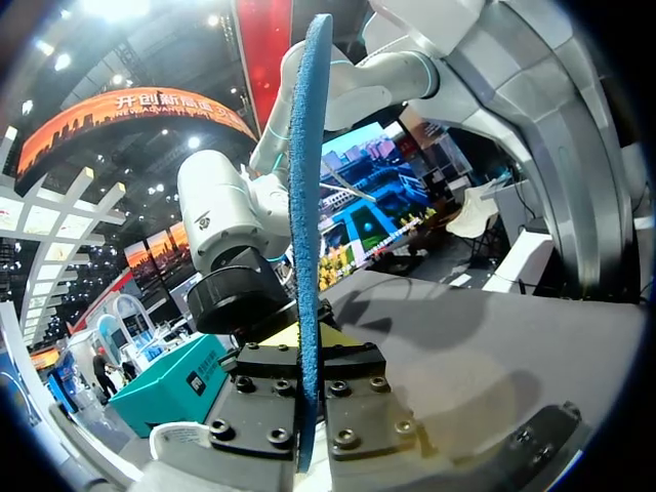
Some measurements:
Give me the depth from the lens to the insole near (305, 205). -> 68 millimetres
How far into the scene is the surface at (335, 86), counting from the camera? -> 270 millimetres
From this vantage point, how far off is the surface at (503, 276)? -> 537 millimetres
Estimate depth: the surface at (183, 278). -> 5584 millimetres
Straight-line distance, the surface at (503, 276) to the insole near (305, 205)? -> 792 millimetres
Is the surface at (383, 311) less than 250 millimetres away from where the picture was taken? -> no
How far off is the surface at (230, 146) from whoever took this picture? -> 5131 millimetres
